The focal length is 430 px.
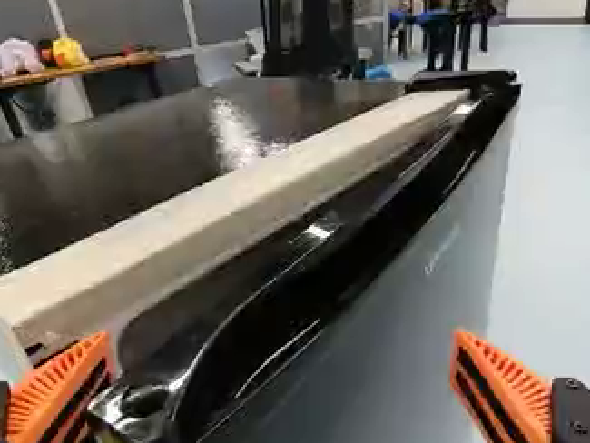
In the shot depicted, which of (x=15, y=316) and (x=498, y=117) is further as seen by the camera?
(x=498, y=117)

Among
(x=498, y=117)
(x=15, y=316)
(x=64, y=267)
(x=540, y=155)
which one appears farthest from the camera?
(x=540, y=155)

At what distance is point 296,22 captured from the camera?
184.9 centimetres

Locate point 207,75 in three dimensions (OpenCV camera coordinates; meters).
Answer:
(-0.650, -1.074, 3.262)

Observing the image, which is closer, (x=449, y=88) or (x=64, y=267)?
(x=64, y=267)

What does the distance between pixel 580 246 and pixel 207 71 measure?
264.3 cm

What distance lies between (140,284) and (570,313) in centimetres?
137.5

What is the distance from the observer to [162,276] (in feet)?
0.691

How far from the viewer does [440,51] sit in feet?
13.648

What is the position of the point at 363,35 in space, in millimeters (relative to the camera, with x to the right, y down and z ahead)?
(565, -1529, 3709)

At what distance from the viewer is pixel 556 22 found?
6651 millimetres

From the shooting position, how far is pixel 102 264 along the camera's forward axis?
0.653ft

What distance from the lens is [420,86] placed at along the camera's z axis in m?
0.455

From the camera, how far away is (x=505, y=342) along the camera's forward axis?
1.162 meters

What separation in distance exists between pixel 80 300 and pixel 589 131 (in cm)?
306.9

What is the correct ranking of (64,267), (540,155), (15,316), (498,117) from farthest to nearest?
1. (540,155)
2. (498,117)
3. (64,267)
4. (15,316)

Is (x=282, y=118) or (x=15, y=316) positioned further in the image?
(x=282, y=118)

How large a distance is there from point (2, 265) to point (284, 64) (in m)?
1.915

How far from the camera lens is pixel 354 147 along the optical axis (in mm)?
318

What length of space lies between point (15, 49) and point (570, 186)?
2968mm

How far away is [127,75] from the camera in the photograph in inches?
115.72

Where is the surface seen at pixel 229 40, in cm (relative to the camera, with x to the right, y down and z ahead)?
(-48.3, -131.3, 324.1)

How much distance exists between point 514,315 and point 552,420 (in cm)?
128.8
